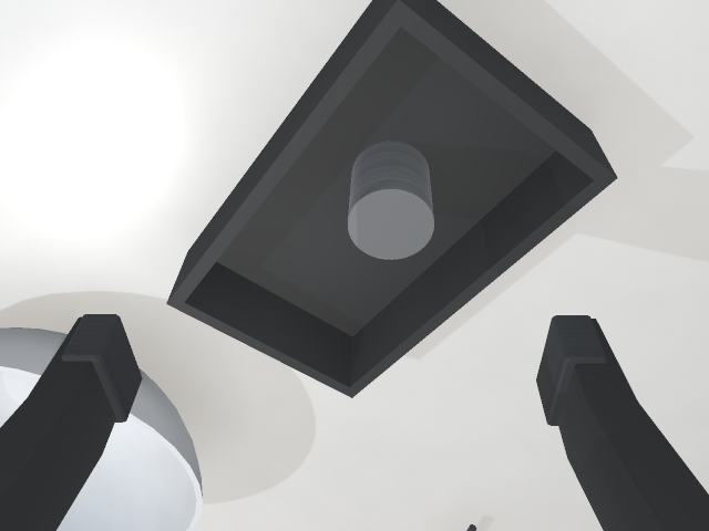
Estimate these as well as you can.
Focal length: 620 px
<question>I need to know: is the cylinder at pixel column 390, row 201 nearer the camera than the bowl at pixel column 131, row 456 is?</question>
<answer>yes</answer>
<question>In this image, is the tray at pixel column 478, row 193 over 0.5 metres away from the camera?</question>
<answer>no</answer>
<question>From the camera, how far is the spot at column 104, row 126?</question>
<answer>0.235 metres</answer>
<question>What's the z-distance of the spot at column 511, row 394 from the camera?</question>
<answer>0.323 metres</answer>
